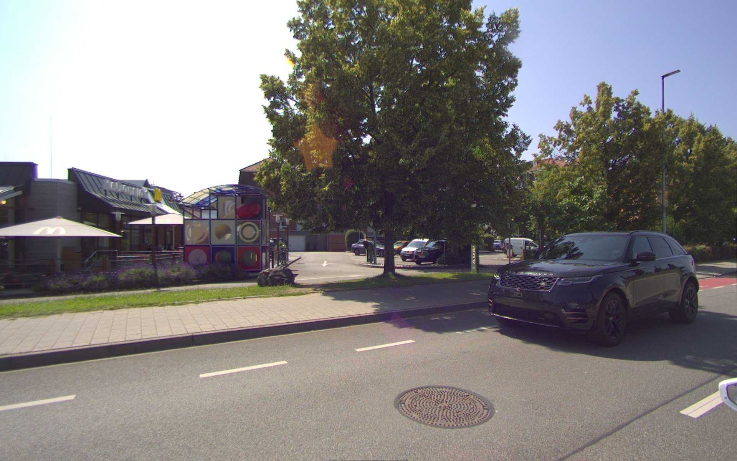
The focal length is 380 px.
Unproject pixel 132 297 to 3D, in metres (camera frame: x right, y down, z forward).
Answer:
(-4.94, 1.27, 7.81)

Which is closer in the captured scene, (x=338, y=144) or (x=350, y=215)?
(x=338, y=144)

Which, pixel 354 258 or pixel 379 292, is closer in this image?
pixel 379 292

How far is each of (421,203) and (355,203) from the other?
2.54 m

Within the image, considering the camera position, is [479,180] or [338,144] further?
[479,180]

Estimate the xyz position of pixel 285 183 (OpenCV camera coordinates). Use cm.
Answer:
(-277, -154, 1226)

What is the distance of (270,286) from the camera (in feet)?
32.5

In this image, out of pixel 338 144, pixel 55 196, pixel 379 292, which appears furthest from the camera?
pixel 55 196

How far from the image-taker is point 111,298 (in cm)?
770

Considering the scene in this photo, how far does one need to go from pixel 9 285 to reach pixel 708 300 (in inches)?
848

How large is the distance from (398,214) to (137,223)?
76.2ft

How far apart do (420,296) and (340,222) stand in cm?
481

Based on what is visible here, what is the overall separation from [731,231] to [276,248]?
1599 inches

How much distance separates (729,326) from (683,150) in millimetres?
28916

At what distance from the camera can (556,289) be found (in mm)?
5715

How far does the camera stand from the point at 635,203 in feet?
70.4

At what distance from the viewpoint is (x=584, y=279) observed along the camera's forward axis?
216 inches

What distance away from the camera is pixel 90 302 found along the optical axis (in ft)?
24.0

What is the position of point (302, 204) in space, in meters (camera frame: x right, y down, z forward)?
(-2.22, -0.89, 12.18)

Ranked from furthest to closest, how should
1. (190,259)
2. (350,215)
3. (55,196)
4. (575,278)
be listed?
(55,196)
(190,259)
(350,215)
(575,278)

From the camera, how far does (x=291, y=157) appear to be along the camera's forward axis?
1212 cm

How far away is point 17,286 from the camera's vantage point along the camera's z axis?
42.4 feet

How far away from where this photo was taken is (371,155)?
10.1m
